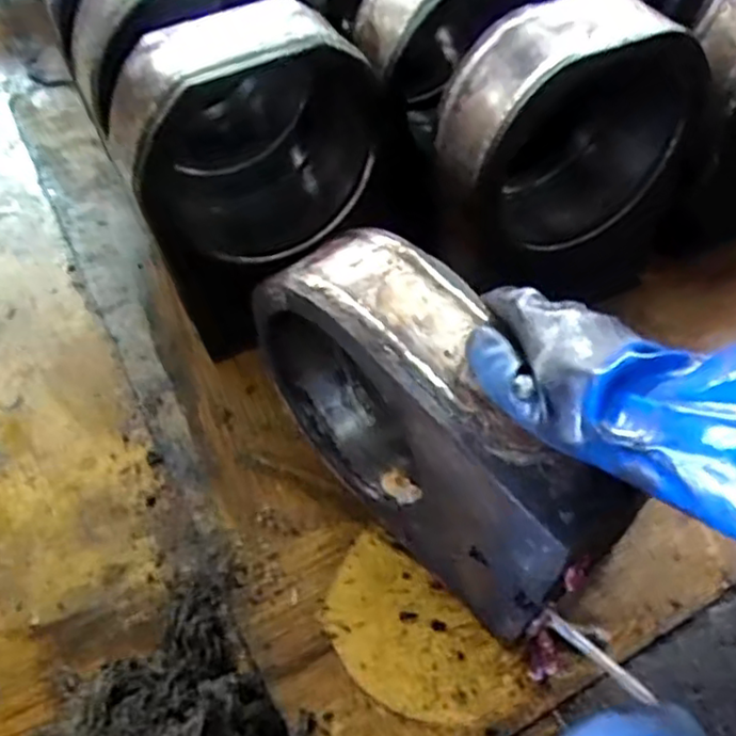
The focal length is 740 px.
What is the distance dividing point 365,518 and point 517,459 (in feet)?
0.812

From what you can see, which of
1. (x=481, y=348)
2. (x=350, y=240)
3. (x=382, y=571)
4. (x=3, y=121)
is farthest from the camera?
(x=3, y=121)

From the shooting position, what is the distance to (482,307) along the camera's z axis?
0.487 m

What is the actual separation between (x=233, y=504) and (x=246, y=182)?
326 millimetres

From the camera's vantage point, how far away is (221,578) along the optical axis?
62.1cm

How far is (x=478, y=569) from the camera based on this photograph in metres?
0.521

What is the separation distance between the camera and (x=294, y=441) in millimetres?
694

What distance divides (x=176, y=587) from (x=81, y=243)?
465mm

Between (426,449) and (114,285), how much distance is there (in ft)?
1.669

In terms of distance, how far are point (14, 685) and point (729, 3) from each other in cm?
83.0

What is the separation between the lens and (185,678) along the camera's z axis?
1.804 ft

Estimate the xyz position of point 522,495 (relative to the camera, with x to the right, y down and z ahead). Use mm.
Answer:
(87, 72, 417)

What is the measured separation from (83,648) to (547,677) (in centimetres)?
36.3

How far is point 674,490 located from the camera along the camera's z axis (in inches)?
14.50

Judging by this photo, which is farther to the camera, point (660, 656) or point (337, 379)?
point (337, 379)

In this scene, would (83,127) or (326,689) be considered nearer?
(326,689)

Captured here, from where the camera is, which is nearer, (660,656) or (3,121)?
(660,656)

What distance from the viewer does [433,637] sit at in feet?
1.905

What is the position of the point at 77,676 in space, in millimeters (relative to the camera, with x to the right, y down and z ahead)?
(-224, 238, 577)

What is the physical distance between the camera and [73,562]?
63.5cm

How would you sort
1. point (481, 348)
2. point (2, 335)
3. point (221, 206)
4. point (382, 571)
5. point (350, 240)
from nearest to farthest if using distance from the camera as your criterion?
point (481, 348) → point (350, 240) → point (382, 571) → point (221, 206) → point (2, 335)

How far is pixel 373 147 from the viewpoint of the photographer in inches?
27.04

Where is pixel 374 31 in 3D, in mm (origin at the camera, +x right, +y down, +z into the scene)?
(6, -305, 664)
